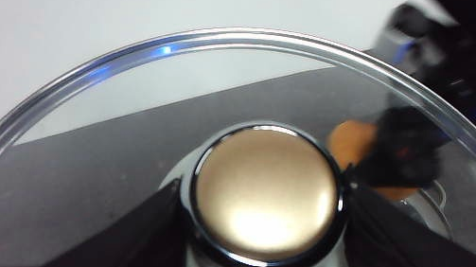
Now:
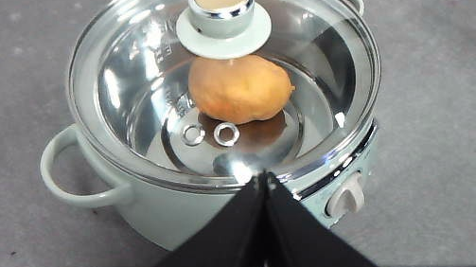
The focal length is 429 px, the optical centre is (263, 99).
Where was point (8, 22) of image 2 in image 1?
[153, 168]
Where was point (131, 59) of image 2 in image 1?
hidden
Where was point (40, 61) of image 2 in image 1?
hidden
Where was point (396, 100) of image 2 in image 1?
out of view
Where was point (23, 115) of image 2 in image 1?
hidden
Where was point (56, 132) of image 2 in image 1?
out of view
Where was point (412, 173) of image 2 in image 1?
out of view
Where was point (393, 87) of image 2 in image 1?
out of view
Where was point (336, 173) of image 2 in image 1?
out of view
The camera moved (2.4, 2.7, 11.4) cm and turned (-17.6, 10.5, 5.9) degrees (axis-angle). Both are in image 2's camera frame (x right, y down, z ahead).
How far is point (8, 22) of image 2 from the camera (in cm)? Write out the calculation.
In image 1: (153, 168)
Lens distortion: small
Without the rotation = (153, 168) rotated by (17.6, -10.5, -5.9) degrees = (66, 51)
Shift in x = 66 - 8 = 58 px
Pixels from centre = 66 - 263 = -197 px
Depth = (focal length * move right - pixels from centre * move ahead) / shift = (429 * 2.4 - (-197) * 11.4) / 58 = (1029.6 - (-2245.8)) / 58 = 3275.4 / 58 = 56.5 cm
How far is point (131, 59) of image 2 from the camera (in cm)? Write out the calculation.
In image 1: hidden, so can't triangulate
Depth ≈ 38.2 cm
